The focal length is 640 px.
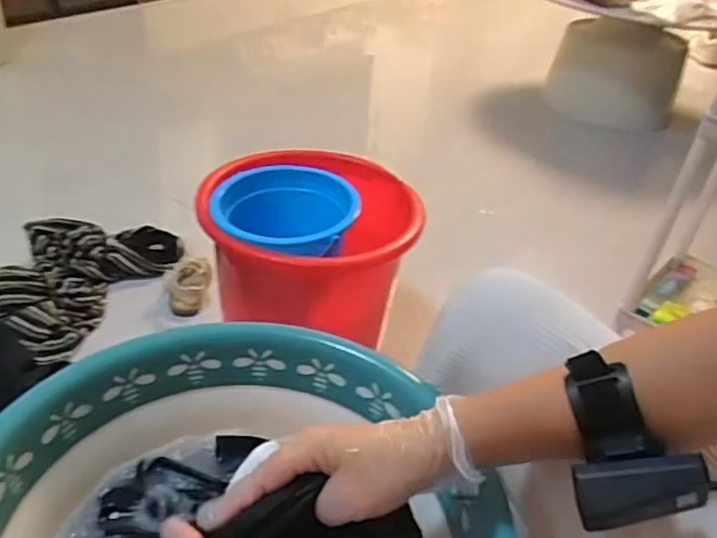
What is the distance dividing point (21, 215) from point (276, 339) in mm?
1475

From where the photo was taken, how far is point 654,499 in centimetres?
35.7

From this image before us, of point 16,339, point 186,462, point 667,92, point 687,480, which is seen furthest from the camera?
point 667,92

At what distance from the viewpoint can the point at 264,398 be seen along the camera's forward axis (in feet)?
1.924

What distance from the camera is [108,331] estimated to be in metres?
1.101

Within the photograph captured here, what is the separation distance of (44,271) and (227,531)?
0.940 meters

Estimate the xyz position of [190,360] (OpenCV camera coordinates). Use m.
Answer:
(-0.149, 0.081, 0.556)

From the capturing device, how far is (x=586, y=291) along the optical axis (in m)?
2.206

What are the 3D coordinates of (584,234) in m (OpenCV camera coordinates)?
(0.773, -0.117, 2.227)

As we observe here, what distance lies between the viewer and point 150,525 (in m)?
0.510

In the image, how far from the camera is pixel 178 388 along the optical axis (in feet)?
1.850

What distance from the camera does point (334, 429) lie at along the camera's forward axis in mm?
409

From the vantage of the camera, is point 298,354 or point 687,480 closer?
point 687,480

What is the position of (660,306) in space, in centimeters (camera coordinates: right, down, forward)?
(37.9, 4.8, 81.9)

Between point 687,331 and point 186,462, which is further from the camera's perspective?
point 186,462

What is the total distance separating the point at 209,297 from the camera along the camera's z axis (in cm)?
118.4

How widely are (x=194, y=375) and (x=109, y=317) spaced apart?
2.089 feet

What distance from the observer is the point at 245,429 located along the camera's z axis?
0.594m

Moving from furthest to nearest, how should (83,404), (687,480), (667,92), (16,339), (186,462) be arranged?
(667,92), (16,339), (186,462), (83,404), (687,480)

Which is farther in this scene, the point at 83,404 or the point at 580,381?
the point at 83,404

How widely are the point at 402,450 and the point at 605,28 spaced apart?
223.9 cm

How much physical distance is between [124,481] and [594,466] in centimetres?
38.4

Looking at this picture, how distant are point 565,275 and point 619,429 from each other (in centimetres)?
193.9
